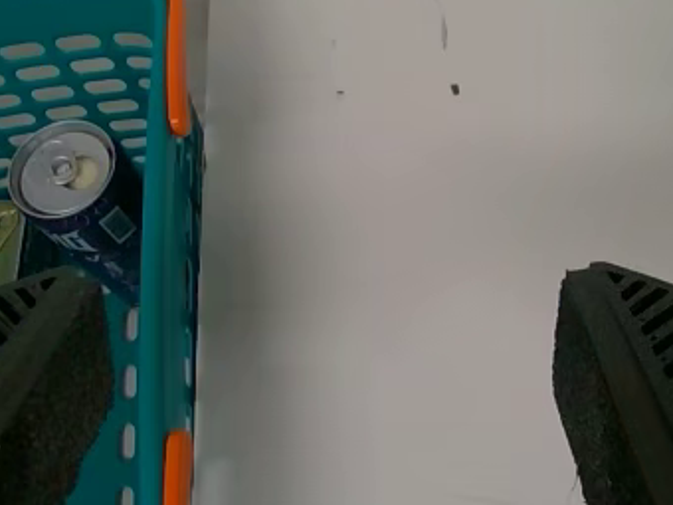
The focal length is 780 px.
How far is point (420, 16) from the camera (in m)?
0.409
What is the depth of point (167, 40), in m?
0.335
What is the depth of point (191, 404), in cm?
33.6
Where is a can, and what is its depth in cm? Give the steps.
Pixel: (74, 185)
Edge pixels: (59, 244), (133, 170)
Size in the image = √((133 − 59)² + (244 − 170)²) = 105 px
Actual size ≈ 5.1 cm
Distance = focal length × actual size / size in the image = 780 × 5.1 / 105 = 37.9 cm
